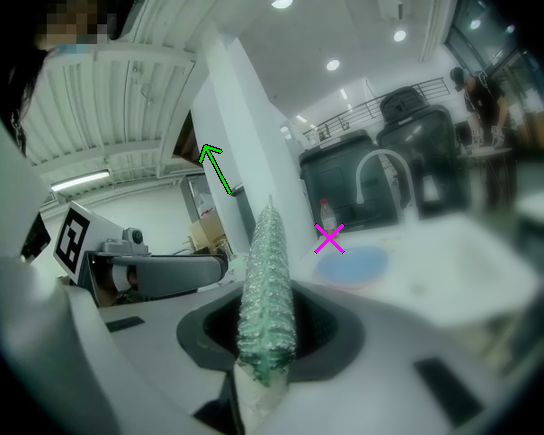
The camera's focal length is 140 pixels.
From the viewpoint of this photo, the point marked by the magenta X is 61.1 cm away.
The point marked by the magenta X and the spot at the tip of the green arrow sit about 155.6 cm from each other.
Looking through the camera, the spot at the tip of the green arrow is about 135.1 cm away.
